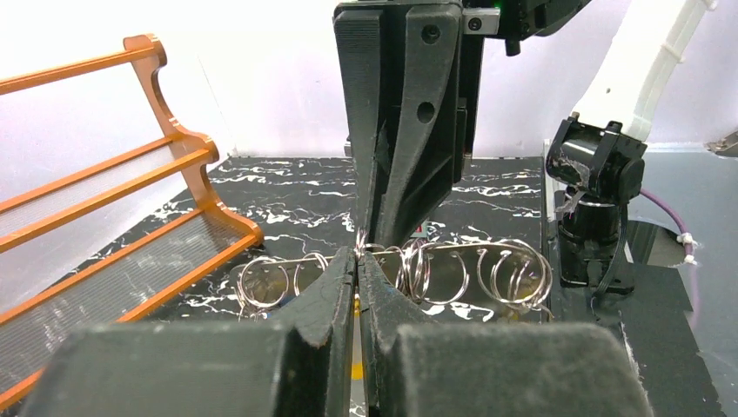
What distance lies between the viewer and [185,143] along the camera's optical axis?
55.8 cm

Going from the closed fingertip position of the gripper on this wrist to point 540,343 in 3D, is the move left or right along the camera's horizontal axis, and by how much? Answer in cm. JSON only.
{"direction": "right", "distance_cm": 1.8}

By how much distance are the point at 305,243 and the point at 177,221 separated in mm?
254

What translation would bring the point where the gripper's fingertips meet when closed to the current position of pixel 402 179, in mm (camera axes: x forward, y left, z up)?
(20, -20, 32)

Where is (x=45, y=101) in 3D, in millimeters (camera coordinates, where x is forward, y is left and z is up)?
(587, 500, 175)

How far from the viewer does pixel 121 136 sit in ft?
2.30

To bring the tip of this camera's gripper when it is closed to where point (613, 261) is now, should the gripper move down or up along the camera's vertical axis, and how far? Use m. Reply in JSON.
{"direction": "down", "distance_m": 0.034}

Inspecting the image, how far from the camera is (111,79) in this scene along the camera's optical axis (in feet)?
2.23

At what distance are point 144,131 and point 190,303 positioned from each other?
0.43 m

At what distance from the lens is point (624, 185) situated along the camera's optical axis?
0.39 meters

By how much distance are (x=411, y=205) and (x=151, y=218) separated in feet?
2.28

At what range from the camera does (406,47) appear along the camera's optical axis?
157 millimetres

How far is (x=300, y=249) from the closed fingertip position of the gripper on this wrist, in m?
0.42

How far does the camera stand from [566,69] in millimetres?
629

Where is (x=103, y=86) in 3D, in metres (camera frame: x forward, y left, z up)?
(0.666, 0.464, 0.226)

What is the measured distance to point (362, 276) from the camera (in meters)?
0.11

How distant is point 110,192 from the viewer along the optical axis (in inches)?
17.43

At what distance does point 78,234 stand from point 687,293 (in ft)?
2.78

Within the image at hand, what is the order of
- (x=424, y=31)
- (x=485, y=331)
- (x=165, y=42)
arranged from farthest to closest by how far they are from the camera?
(x=165, y=42)
(x=424, y=31)
(x=485, y=331)

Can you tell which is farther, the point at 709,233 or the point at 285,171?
the point at 285,171

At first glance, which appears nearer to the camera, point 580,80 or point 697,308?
point 697,308

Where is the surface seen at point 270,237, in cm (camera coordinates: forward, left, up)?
(59.9, 14.6, -4.1)

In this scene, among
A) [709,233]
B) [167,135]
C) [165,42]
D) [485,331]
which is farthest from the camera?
[165,42]

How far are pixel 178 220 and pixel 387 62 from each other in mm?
594

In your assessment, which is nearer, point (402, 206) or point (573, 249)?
point (402, 206)

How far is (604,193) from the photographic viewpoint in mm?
403

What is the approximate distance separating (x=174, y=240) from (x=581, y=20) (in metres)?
0.75
